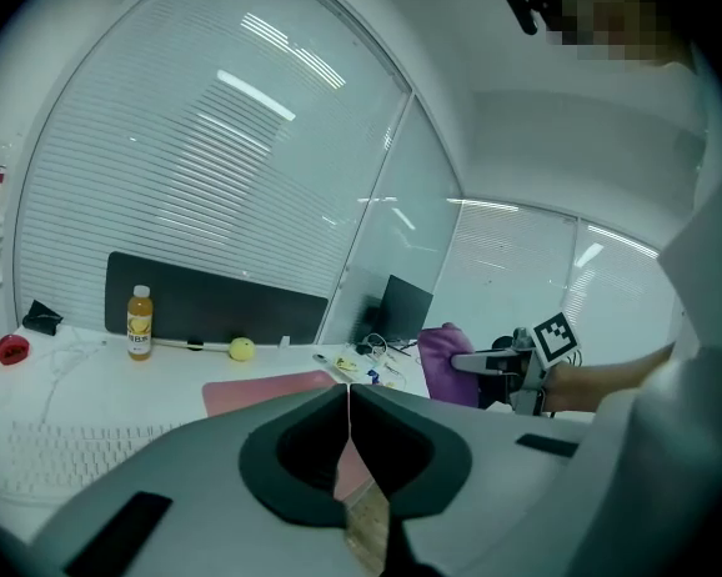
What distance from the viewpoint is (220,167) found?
1.359 ft

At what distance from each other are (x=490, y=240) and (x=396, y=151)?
51.33 inches

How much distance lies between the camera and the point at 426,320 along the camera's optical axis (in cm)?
185.6

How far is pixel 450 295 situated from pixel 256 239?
5.703 feet

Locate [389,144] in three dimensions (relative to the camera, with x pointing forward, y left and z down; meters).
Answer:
(0.866, -0.158, -0.768)

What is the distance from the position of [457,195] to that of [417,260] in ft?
3.130

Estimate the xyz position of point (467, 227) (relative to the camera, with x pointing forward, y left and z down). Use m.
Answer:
(1.775, -1.102, -0.625)

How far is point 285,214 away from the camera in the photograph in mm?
616

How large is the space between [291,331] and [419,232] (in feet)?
3.580

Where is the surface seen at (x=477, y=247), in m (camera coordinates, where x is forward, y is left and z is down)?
(1.692, -1.150, -0.402)

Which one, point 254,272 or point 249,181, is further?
point 254,272

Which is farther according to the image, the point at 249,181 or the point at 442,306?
the point at 442,306

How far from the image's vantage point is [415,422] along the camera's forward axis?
0.208 ft

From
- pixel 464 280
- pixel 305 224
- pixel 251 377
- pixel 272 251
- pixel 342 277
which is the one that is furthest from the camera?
pixel 464 280

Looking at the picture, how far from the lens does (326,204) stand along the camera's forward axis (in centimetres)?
72.7

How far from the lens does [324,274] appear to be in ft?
2.699

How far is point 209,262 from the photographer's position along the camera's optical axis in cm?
47.5

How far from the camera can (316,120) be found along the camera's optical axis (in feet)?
1.866

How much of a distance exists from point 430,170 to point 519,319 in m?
1.432

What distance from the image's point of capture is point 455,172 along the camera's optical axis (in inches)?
60.40

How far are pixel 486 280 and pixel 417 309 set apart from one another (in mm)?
890

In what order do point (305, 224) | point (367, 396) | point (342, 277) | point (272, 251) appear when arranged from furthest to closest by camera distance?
point (342, 277) > point (305, 224) > point (272, 251) > point (367, 396)

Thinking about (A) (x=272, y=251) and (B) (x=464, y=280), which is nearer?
(A) (x=272, y=251)
